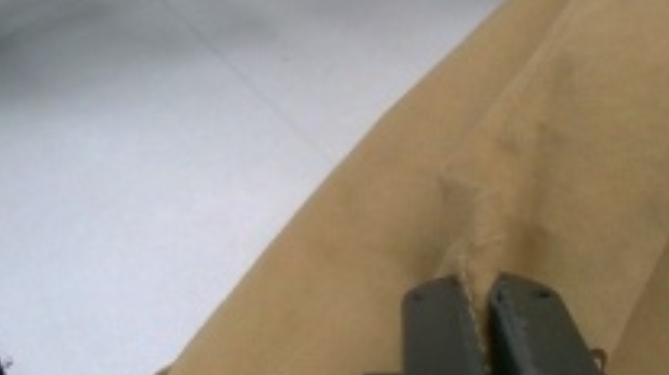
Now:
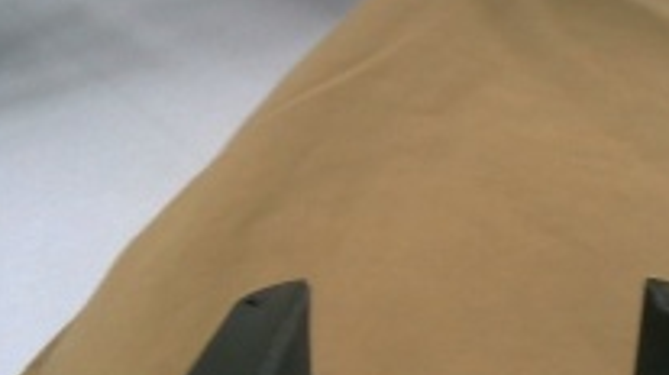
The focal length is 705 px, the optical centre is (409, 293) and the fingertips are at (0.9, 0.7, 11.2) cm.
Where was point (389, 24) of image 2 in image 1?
[540, 12]
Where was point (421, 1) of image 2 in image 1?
out of view
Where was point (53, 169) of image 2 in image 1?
[182, 158]
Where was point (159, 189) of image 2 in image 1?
[289, 193]
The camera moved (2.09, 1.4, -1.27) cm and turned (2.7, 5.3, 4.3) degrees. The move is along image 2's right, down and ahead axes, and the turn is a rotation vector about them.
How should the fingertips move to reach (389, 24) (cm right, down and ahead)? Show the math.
In image 1: (540, 12)
Lens distortion: small
Without the rotation = (540, 12) rotated by (-2.7, -5.3, -4.3) degrees = (452, 46)
Parallax in x = 452 − 389 = 63 px
Pixels from centre = 452 − 409 = 43 px
Depth = (focal length × move right − pixels from centre × move ahead) ÷ parallax = (705 × 2.09 − 43 × (-1.27)) ÷ 63 = (1473.45 − (-54.61)) ÷ 63 = 1528.06 ÷ 63 = 24.3 cm
Right of the camera = (x − centre x) × depth ÷ focal length = (389 − 409) × 24.3 ÷ 705 = -0.7 cm
Down from the camera = (y − centre y) × depth ÷ focal length = (24 − 293) × 24.3 ÷ 705 = -9.3 cm
From the fingertips = (right, down, depth) − fingertips = (-0.7, -9.3, 24.3) − (0.9, 0.7, 11.2) = (-1.6, -10.0, 13.1) cm
Would the fingertips close on that exact spot? no
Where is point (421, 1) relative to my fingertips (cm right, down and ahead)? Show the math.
In image 1: out of view, so can't triangulate
Depth ≈ 24.3 cm
Right of the camera = (x − centre x) × depth ÷ focal length = (421 − 409) × 24.3 ÷ 705 = 0.4 cm
Down from the camera = (y − centre y) × depth ÷ focal length = (1 − 293) × 24.3 ÷ 705 = -10.1 cm
From the fingertips = (right, down, depth) − fingertips = (0.4, -10.1, 24.3) − (0.9, 0.7, 11.2) = (-0.5, -10.8, 13.1) cm
Would the fingertips close on that exact spot? no
